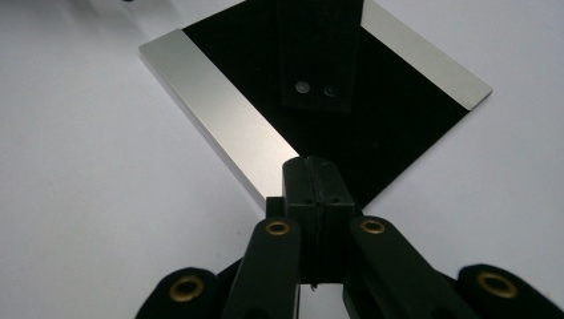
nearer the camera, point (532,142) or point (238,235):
point (238,235)
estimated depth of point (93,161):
145 millimetres
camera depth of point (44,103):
158 millimetres
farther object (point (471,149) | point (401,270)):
point (471,149)
